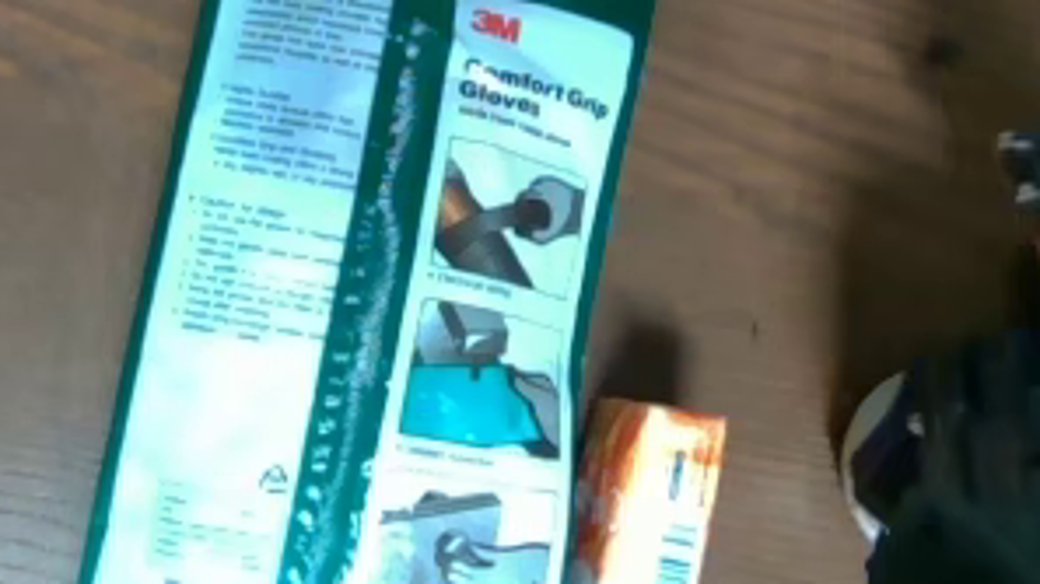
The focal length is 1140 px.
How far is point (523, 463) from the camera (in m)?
0.323
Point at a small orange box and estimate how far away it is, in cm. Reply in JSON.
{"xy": [649, 477], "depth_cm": 32.1}
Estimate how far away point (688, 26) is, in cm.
39.9
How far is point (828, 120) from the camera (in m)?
0.400
